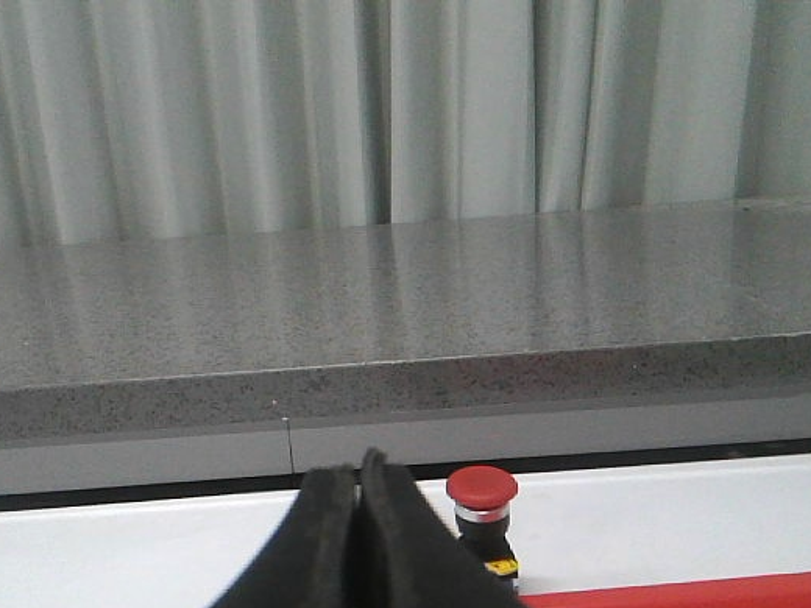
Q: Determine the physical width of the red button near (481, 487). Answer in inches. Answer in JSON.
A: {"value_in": 1.5}
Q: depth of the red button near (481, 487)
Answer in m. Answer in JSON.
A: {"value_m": 0.412}
